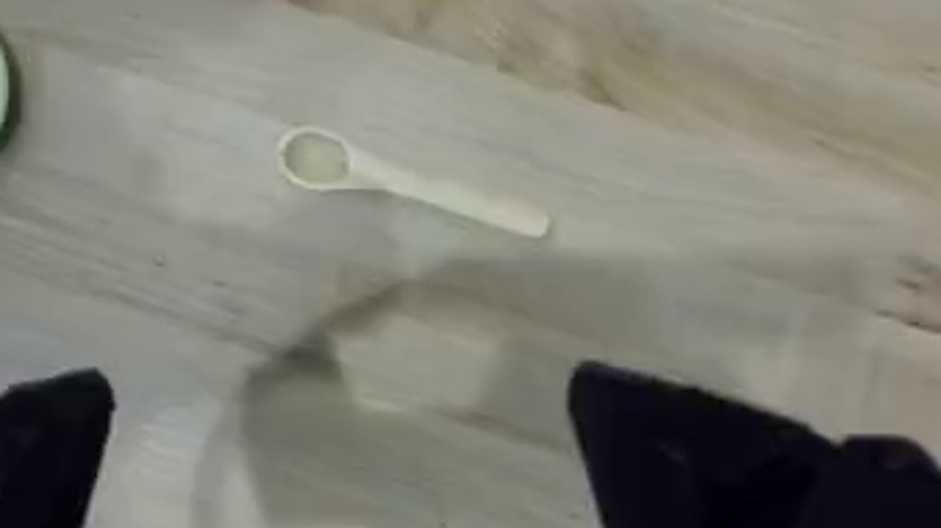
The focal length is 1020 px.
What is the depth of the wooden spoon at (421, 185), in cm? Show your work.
Actual size ≈ 11.2 cm
Opposite edges: (276, 149), (550, 217)
Size in the image = √((550 − 276)² + (217 − 149)²) = 282 px
Depth = focal length × actual size ÷ size in the image = 1020 × 11.2 ÷ 282 = 40.5 cm
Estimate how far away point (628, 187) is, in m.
0.401
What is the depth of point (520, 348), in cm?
40.4
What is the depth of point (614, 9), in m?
0.400
